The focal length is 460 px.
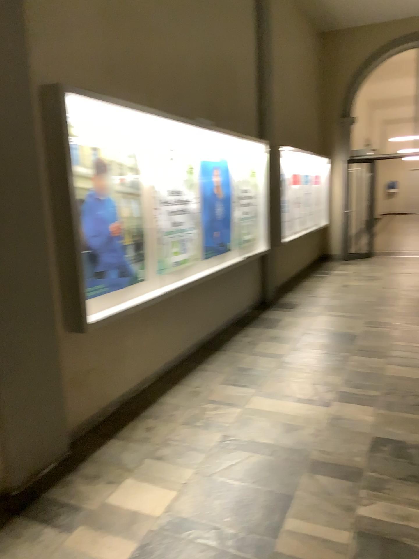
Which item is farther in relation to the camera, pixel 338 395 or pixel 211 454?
pixel 338 395

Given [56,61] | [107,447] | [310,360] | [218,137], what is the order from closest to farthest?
1. [56,61]
2. [107,447]
3. [310,360]
4. [218,137]

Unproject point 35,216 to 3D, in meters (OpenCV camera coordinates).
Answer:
(-0.95, -0.31, 2.52)

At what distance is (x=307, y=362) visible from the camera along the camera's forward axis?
4219 mm

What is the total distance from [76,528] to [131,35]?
322cm

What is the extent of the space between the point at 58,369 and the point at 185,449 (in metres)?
0.92

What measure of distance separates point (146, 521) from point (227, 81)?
4297 millimetres

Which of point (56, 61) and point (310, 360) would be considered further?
point (310, 360)

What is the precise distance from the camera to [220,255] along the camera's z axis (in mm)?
4996

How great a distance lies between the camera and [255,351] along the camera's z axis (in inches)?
181

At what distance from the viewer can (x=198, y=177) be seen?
4422 mm

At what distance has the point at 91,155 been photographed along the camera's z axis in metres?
2.99

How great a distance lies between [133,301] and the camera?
11.5 feet

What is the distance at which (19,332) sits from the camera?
8.07ft

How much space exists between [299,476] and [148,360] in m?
1.65

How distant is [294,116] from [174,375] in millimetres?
2503

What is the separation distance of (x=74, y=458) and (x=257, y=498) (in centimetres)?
115

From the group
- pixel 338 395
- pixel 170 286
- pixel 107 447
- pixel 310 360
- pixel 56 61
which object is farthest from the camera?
pixel 310 360

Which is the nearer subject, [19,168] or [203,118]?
[19,168]

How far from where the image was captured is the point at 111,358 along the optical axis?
3318 millimetres

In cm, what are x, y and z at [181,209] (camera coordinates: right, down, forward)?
(-25, -57, 414)

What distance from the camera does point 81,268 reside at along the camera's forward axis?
2.92 meters

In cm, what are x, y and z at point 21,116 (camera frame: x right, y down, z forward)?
(-97, -82, 242)
